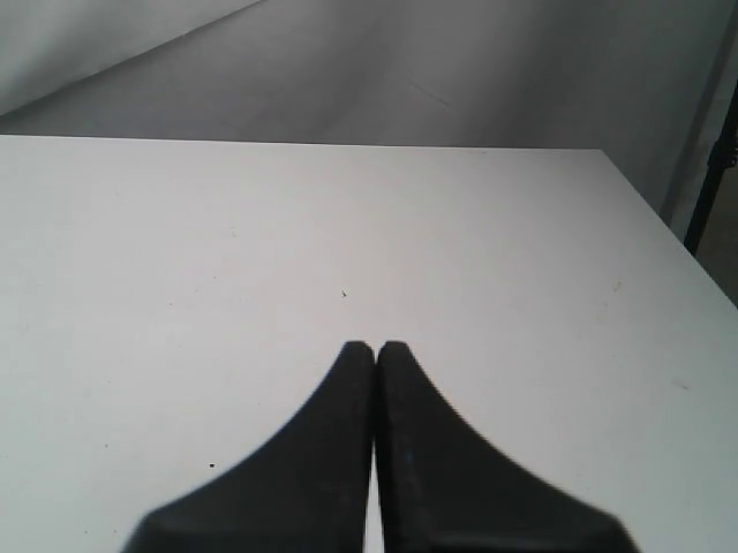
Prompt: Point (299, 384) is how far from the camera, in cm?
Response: 36.2

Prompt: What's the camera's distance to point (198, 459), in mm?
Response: 314

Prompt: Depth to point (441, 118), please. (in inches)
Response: 35.7

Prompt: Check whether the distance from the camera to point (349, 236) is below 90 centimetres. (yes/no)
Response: Yes.

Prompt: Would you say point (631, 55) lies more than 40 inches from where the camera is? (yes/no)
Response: No.

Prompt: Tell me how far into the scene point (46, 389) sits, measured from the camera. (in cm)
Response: 35.1

